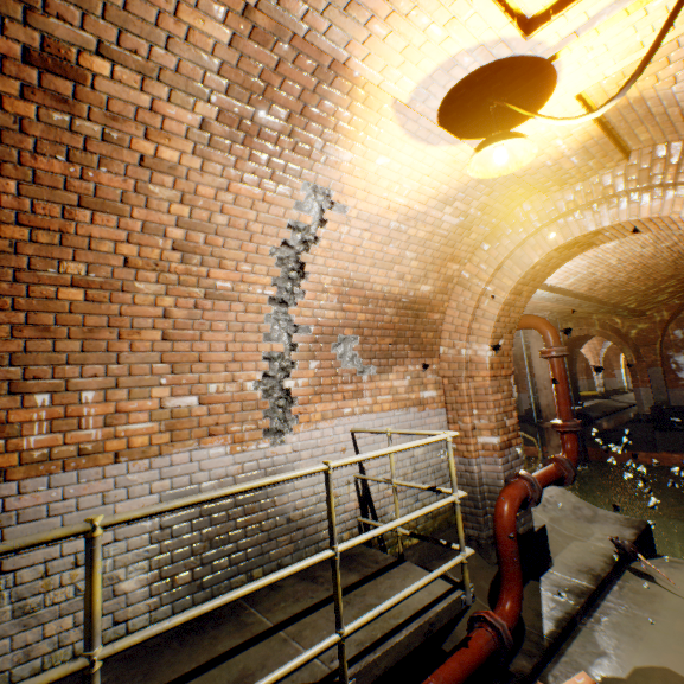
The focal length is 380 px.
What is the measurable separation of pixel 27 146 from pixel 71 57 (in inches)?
22.9

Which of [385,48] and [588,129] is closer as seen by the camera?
[385,48]

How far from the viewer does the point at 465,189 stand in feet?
13.5

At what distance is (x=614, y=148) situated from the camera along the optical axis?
3.60m

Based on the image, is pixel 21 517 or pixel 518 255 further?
pixel 518 255

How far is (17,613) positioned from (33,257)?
2263 mm

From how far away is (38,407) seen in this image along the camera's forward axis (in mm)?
2613

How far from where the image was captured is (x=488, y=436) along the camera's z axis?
5.23m

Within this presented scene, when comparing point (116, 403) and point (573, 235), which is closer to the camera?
point (116, 403)

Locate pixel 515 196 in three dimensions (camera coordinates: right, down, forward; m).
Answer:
(2.09, -1.77, 4.52)

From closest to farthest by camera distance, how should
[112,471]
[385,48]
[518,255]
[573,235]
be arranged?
[385,48], [112,471], [573,235], [518,255]

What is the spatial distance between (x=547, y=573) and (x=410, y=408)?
2643mm

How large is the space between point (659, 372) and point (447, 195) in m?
16.4

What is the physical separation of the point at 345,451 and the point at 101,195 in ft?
10.8

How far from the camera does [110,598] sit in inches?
109

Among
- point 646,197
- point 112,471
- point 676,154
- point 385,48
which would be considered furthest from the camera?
point 646,197

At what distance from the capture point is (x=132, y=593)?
286 centimetres

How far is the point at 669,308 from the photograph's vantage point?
46.9 feet

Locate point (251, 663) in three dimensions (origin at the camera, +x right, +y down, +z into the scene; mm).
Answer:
(-580, 2071, 2525)

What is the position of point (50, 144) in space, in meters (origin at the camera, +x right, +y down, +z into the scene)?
(-1.76, -1.20, 2.26)

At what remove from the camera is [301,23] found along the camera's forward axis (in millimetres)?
2087

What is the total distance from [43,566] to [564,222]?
578 centimetres

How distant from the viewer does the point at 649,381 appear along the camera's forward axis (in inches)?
618
